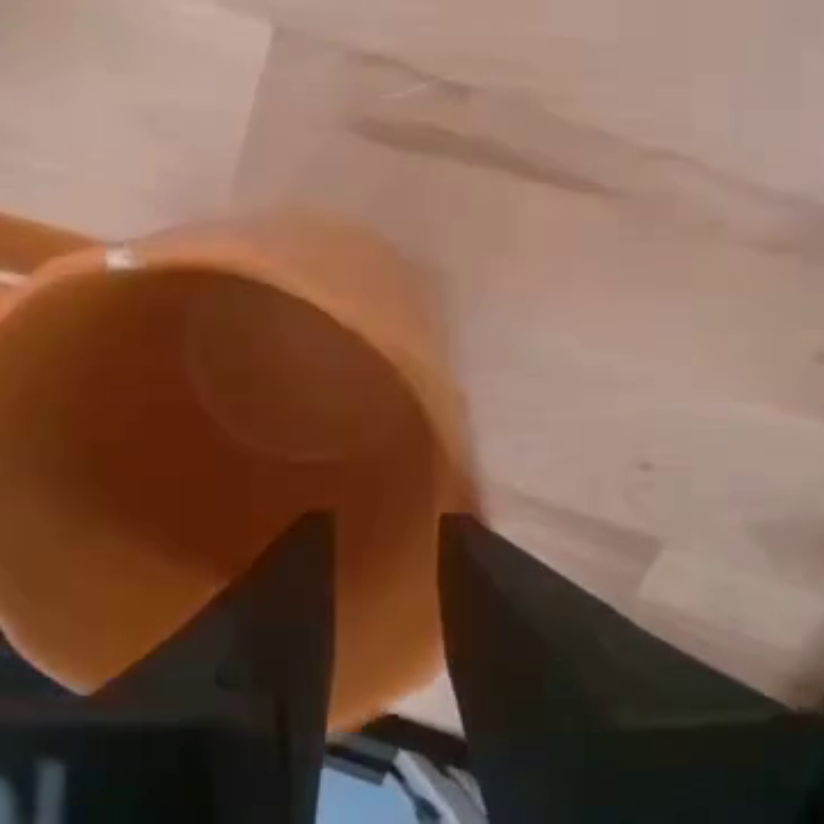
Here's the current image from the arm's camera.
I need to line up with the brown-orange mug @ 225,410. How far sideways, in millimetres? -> 37 to the left
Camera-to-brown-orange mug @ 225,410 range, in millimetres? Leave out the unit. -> 195
